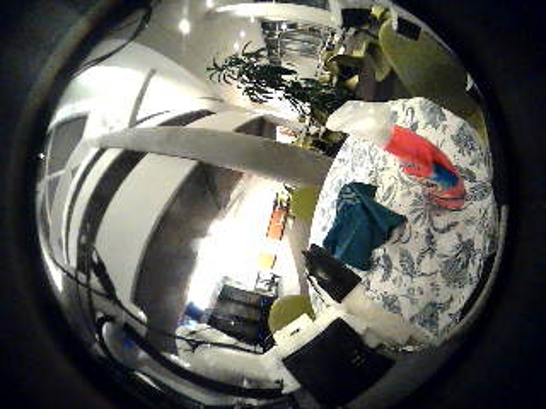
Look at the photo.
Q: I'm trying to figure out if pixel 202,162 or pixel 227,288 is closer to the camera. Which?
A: pixel 202,162
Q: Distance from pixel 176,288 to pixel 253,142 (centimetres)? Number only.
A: 312
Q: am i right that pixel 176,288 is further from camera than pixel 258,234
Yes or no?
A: no
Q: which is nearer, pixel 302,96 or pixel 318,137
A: pixel 302,96
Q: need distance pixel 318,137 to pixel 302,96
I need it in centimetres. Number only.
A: 171
